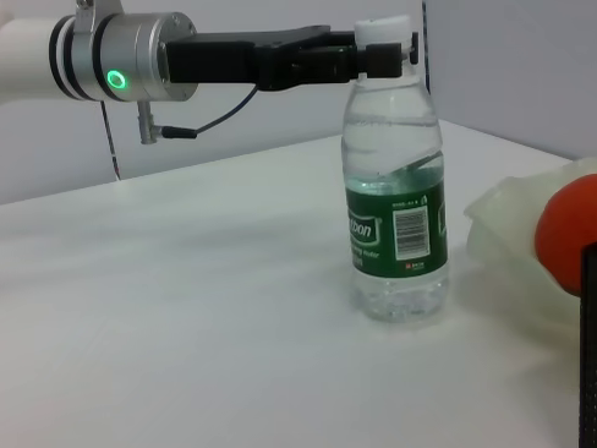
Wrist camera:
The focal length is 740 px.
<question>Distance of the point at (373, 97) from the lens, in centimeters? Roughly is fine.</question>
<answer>42 centimeters</answer>
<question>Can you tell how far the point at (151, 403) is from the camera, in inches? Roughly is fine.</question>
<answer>16 inches</answer>
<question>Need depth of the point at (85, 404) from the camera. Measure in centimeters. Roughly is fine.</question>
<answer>42 centimeters</answer>
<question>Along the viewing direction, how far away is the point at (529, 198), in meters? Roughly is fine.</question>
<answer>0.52 meters</answer>
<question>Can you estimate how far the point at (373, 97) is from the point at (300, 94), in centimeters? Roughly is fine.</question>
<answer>49 centimeters</answer>
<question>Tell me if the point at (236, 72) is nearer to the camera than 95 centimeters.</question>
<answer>Yes</answer>
